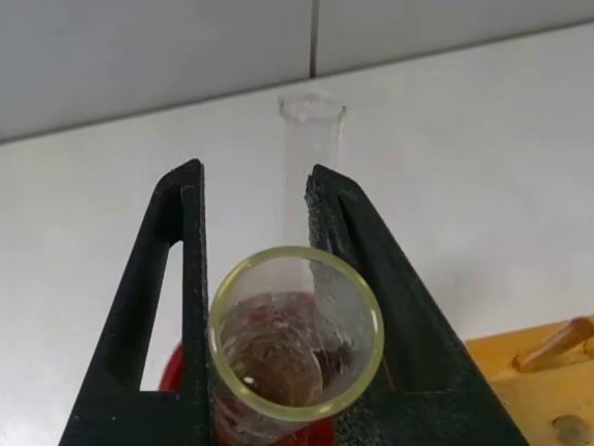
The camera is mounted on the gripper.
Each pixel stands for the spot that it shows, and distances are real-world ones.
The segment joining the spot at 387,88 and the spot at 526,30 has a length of 8 cm.
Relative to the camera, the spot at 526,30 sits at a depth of 38 cm.
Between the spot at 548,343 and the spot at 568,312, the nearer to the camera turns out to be the spot at 548,343.
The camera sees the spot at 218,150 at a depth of 35 cm.
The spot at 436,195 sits 34 cm from the camera.
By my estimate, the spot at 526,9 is 36 cm from the camera.
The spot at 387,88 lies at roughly 37 cm from the camera.
